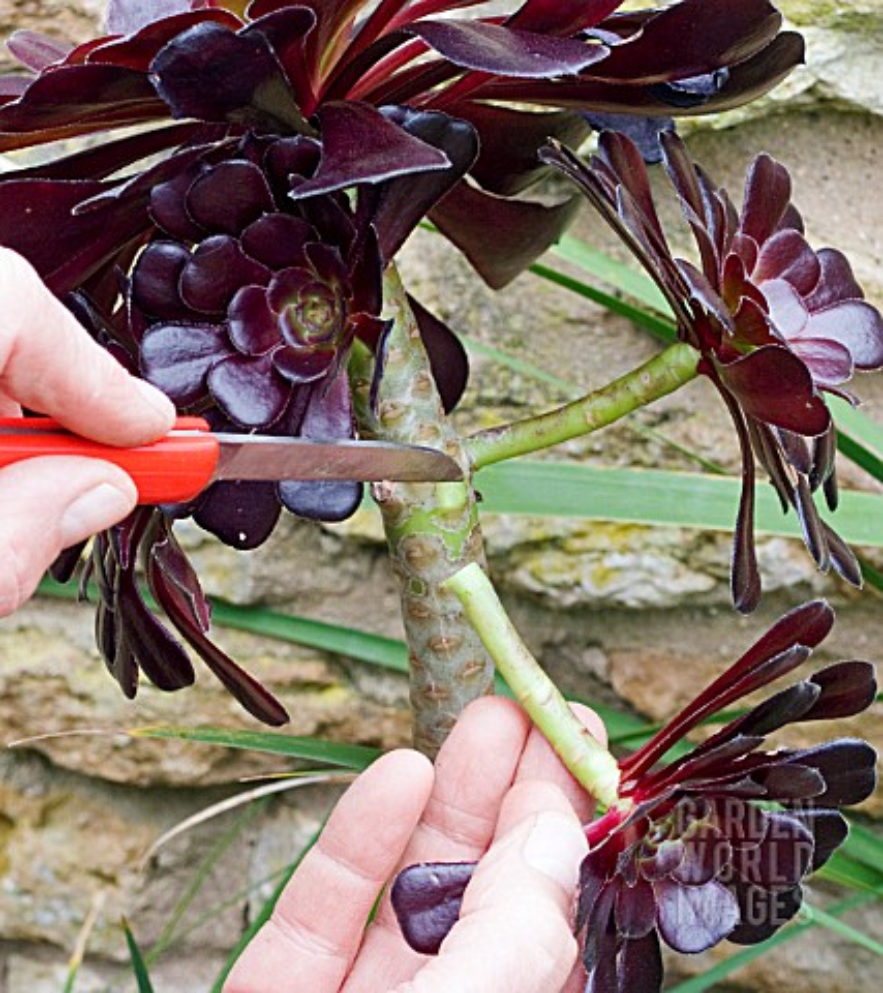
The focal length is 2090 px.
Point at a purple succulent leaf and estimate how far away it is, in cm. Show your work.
Location: (648, 98)
Edges: (482, 94), (801, 61)
Span in the image = √((801 - 482)² + (94 - 61)²) = 321 px
Real span ≈ 6.4 cm
Depth = focal length · real span / span in the image = 2090 · 6.4 / 321 = 41.7 cm
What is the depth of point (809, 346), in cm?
40.8
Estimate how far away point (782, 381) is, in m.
0.383
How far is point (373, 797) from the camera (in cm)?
46.5
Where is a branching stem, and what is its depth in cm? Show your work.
Location: (534, 685)
Edges: (458, 574), (613, 803)
Span in the image = √((613 - 458)² + (803 - 574)²) = 277 px
Real span ≈ 5.7 cm
Depth = focal length · real span / span in the image = 2090 · 5.7 / 277 = 43.0 cm
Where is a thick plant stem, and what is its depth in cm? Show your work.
Location: (424, 528)
Edges: (391, 267), (433, 756)
Span in the image = √((433 - 391)² + (756 - 267)²) = 491 px
Real span ≈ 10.1 cm
Depth = focal length · real span / span in the image = 2090 · 10.1 / 491 = 43.0 cm
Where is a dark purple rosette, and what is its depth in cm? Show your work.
Location: (704, 820)
Edges: (418, 948), (873, 691)
Span in the image = √((873 - 418)² + (948 - 691)²) = 523 px
Real span ≈ 10.2 cm
Depth = focal length · real span / span in the image = 2090 · 10.2 / 523 = 40.8 cm
